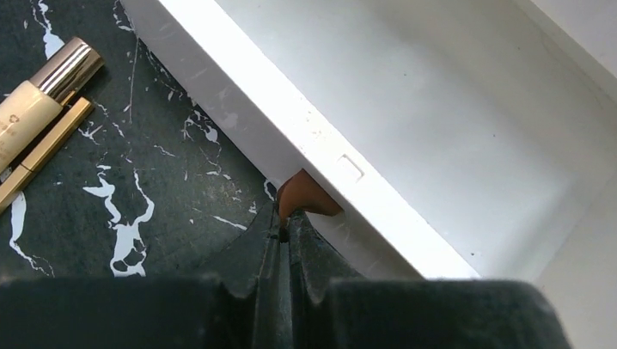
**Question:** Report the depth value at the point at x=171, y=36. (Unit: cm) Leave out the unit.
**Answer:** 13.1

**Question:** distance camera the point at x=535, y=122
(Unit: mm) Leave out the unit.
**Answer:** 210

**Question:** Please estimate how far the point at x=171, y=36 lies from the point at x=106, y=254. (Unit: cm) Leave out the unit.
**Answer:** 10.1

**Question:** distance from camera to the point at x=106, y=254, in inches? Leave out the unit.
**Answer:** 6.4

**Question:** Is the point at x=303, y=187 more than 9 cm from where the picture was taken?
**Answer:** yes

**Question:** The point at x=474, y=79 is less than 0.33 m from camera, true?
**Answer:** yes

